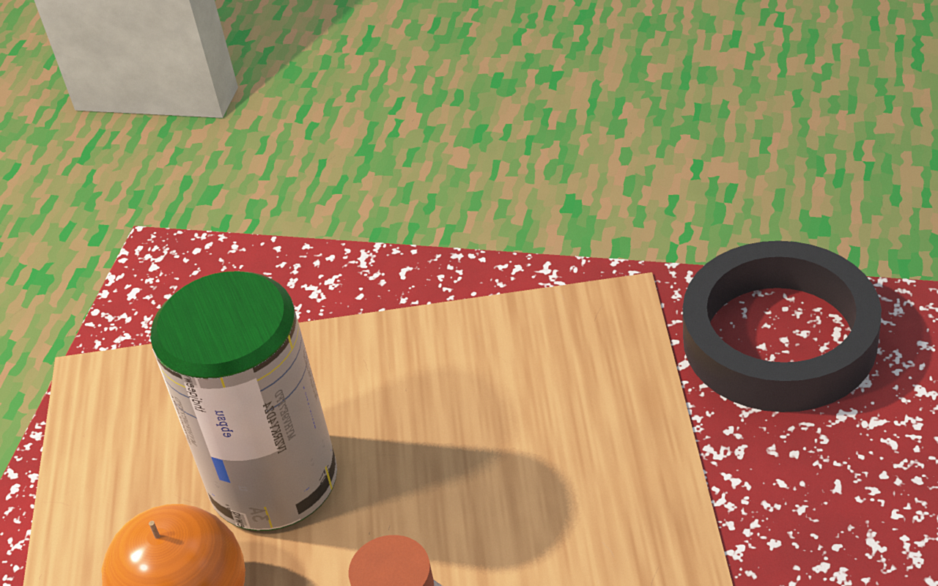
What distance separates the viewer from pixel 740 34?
2.511 metres

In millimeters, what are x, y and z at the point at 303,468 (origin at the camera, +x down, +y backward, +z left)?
(84, -722, 79)

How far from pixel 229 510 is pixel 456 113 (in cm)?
175.6

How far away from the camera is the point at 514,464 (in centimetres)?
75.8

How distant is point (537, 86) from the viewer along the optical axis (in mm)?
2472

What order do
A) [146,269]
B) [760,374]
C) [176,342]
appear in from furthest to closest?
[146,269] > [760,374] > [176,342]

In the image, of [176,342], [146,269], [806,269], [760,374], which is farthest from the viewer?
[146,269]

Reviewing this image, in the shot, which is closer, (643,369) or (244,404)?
(244,404)

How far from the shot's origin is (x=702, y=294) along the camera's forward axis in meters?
0.796

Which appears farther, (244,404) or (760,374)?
(760,374)

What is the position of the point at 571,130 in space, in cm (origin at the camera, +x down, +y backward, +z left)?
(-25.6, -238.2, -16.2)

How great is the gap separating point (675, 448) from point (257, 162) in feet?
5.701

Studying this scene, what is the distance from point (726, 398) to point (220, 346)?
266mm

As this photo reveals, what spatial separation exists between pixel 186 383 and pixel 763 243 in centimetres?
32.8

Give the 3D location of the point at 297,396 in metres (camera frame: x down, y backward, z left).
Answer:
(0.048, -0.696, 0.079)

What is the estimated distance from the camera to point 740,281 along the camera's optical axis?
0.817 metres

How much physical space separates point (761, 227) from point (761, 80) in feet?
1.128

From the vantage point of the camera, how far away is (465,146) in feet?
7.815

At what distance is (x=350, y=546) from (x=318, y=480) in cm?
3.6

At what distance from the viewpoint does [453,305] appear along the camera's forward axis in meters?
0.842

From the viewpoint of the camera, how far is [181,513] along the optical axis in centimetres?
68.8

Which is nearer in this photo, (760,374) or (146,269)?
(760,374)

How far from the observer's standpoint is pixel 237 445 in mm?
694
